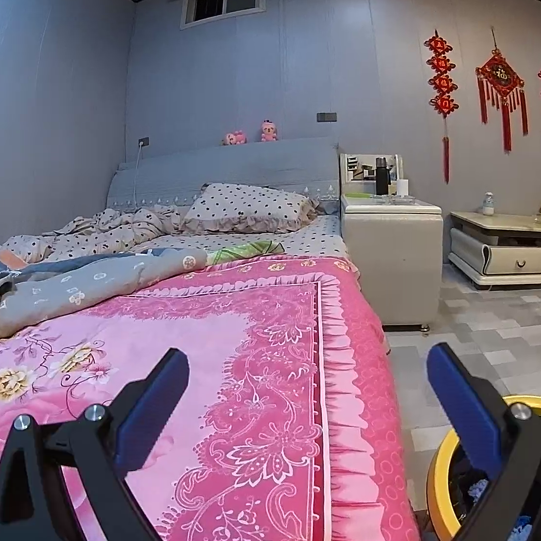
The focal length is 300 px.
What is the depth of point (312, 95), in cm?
214.2
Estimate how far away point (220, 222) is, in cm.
168.7
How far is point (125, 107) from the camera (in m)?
2.258
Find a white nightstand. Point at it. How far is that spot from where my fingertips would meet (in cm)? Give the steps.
Where the fingertips would meet: pixel (309, 348), depth ≈ 12.9 cm
White nightstand: pixel (394, 240), depth ≈ 126.2 cm
Forward = object depth - fingertip depth = 126.2 - 12.9 = 113.3 cm
Right of the fingertips ≈ 38.2 cm
Down from the fingertips ≈ -14.8 cm
Straight-line distance = √(forward² + right² + down²) = √(113.3² + 38.2² + (-14.8)²) = 120.5 cm
